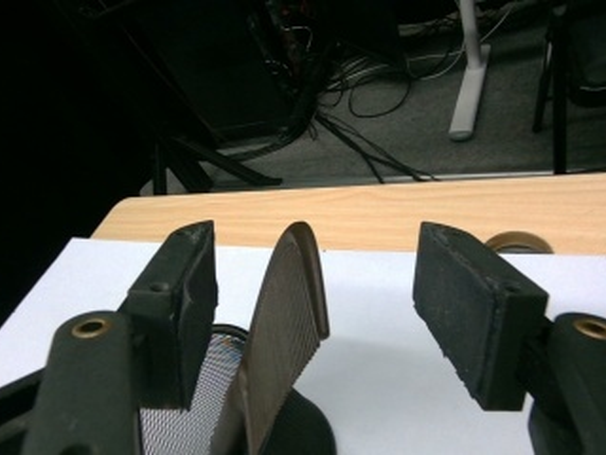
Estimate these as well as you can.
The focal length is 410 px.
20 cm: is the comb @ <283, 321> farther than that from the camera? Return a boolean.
False
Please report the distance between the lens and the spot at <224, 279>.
39.5 cm
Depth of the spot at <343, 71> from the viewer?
190.4 cm
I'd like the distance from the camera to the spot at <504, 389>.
7.5 cm
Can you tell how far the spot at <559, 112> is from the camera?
79.5 cm
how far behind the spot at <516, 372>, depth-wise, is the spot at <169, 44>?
134.8 cm
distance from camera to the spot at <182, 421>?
24.1 cm
